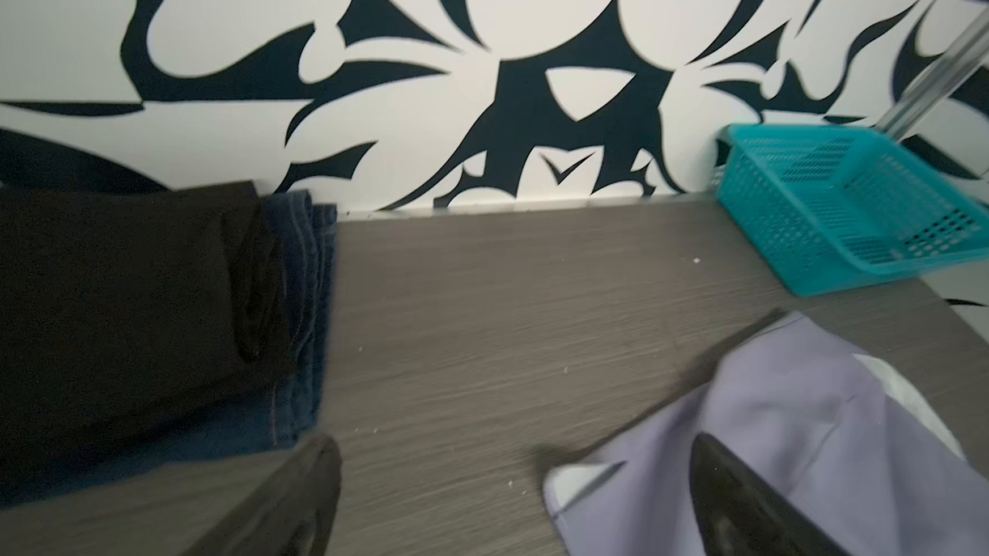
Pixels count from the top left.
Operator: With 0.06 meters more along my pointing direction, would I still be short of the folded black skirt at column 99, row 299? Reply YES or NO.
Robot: YES
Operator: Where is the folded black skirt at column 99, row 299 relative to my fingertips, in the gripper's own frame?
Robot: left 0.265 meters, down 0.054 meters, forward 0.145 meters
